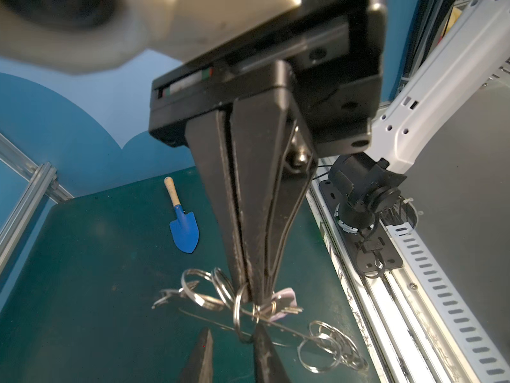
In which direction and by how much should the end effector translate sideways to align with the blue toy shovel near (185,230)? [centimeters]
=> I'd say 9.5 centimeters left.
